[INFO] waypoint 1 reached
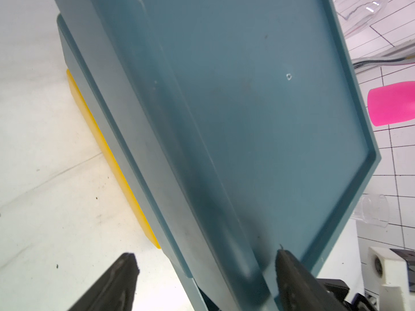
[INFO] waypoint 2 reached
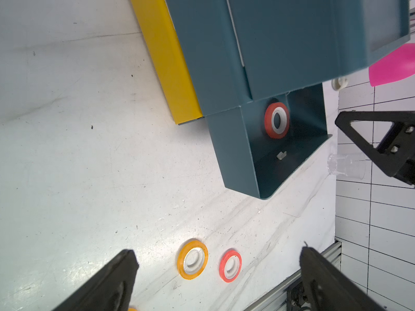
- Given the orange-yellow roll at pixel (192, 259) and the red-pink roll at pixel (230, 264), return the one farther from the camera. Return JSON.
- {"estimate": "red-pink roll"}
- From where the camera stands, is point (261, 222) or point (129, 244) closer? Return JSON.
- {"estimate": "point (129, 244)"}
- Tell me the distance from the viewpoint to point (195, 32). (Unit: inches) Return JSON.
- {"estimate_in": 6.4}
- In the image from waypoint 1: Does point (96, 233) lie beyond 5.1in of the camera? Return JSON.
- {"estimate": true}
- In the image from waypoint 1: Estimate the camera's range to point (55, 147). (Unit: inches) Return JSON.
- {"estimate_in": 8.8}
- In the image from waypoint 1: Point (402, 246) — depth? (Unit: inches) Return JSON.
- {"estimate_in": 24.1}
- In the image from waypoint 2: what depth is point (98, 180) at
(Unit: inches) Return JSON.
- {"estimate_in": 8.3}
